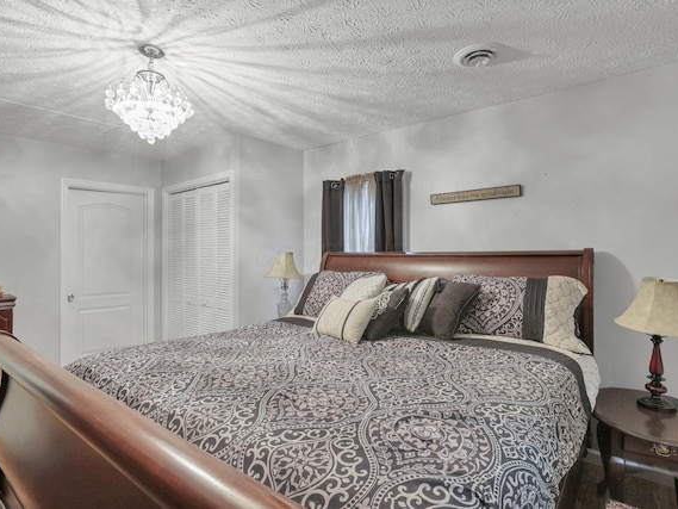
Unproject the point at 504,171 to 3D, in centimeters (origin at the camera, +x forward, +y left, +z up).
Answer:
(282, -119, 60)

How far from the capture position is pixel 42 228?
3561mm

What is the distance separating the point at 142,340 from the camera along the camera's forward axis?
14.2 feet

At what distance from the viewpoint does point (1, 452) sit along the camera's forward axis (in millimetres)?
1468

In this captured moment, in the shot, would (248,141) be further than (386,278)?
Yes

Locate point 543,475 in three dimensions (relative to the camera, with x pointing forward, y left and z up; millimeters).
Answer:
(1074, -559, -602)

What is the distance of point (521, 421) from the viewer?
3.85ft

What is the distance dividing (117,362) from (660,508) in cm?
270

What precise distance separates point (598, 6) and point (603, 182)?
109cm

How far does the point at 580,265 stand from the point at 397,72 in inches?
63.2

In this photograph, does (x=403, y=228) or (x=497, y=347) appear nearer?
(x=497, y=347)

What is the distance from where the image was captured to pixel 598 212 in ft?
8.07

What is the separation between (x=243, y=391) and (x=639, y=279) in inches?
91.7

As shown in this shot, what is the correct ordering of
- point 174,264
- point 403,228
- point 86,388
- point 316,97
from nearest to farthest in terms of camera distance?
point 86,388, point 316,97, point 403,228, point 174,264

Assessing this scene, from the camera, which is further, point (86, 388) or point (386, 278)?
point (386, 278)

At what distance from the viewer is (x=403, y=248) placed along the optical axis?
3.28m

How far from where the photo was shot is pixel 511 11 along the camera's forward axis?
69.1 inches

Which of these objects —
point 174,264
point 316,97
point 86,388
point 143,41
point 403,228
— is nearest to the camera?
point 86,388

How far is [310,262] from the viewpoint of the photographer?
13.0 ft

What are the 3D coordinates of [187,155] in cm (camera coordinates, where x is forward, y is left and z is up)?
(406, 160, 104)

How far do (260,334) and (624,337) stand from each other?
218 cm

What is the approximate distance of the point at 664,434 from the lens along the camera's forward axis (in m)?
1.63

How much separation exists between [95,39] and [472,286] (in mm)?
2459
